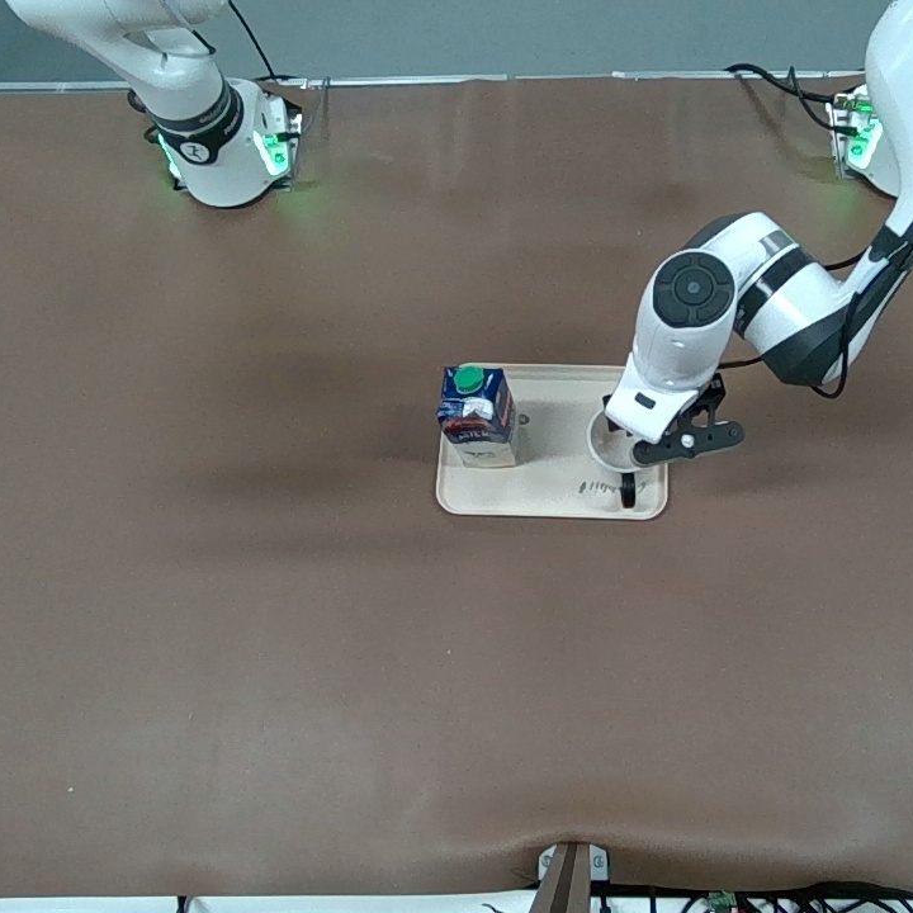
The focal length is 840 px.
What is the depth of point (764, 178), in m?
1.286
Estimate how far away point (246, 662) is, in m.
1.045
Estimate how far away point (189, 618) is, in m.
1.067
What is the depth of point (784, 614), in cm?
104.9
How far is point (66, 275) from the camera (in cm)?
124.6
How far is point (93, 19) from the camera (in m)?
0.961
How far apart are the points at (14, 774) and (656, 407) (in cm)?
88.4
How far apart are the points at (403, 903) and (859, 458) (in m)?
0.785
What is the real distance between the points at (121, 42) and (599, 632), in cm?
92.7
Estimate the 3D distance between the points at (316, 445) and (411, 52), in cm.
172.0
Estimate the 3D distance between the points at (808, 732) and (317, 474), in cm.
70.8
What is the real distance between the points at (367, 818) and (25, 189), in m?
1.089
